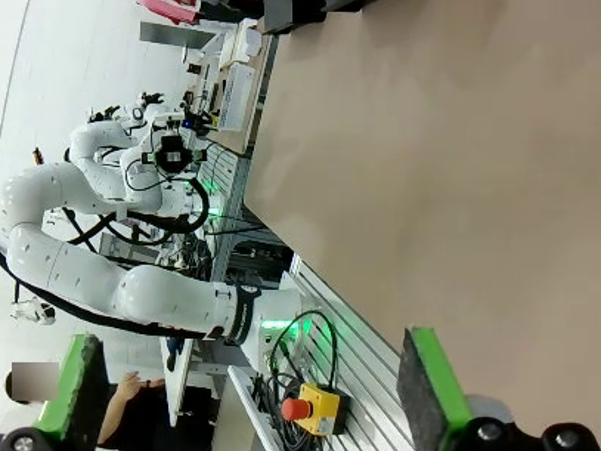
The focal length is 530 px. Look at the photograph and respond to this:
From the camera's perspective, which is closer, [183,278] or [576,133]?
[576,133]

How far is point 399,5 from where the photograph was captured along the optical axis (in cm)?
65.6

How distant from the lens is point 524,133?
40.9 centimetres

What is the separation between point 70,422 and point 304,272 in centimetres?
106.2

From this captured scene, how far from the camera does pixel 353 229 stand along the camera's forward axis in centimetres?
68.4

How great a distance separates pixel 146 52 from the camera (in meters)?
4.419

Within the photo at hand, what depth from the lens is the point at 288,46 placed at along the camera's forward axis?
114.2 centimetres

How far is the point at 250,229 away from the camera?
2208 mm

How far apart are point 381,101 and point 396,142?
0.277 feet

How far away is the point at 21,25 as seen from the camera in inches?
154.26

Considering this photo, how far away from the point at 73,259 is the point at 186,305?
24.3cm

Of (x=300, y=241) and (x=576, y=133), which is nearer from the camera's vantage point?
(x=576, y=133)

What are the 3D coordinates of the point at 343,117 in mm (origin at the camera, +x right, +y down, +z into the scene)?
(66, -160, 787)

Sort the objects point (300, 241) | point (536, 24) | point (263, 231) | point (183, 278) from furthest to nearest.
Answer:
point (263, 231)
point (183, 278)
point (300, 241)
point (536, 24)

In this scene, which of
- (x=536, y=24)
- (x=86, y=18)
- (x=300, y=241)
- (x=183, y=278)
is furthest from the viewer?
(x=86, y=18)

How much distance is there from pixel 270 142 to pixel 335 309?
1.287ft

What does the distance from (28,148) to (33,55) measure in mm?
817

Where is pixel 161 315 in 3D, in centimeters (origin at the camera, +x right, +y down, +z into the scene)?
(-26.7, 17.8, 100.9)

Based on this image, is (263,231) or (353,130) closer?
(353,130)

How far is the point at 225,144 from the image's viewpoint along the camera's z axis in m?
2.369

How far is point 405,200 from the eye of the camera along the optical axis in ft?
1.896

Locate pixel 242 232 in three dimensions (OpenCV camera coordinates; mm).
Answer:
(-238, 31, 2218)

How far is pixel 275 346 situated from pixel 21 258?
21.50 inches
